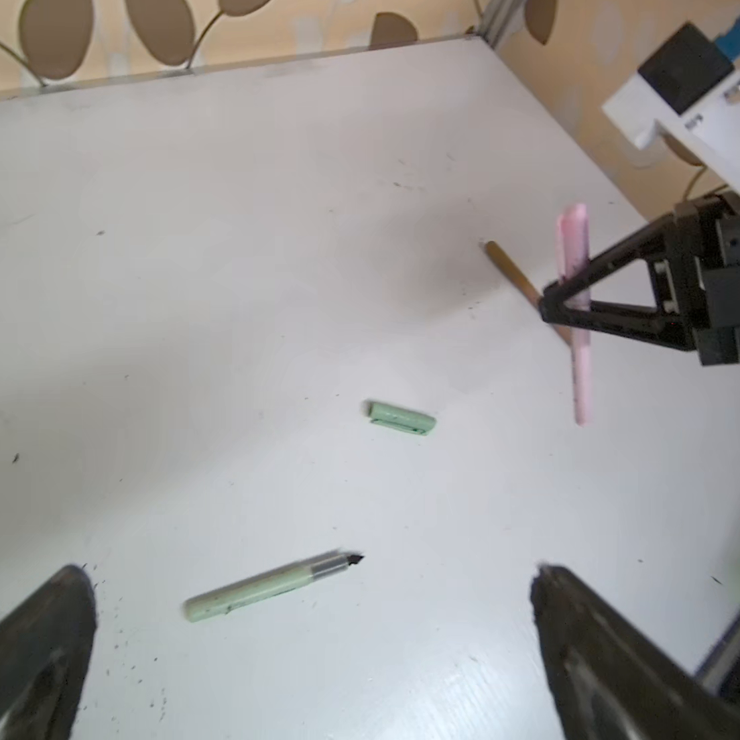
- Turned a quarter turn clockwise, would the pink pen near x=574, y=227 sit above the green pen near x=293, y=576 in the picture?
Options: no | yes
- no
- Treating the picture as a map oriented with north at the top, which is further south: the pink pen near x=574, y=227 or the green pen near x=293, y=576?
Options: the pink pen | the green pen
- the green pen
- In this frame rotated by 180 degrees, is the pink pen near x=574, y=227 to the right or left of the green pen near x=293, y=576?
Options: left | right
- left
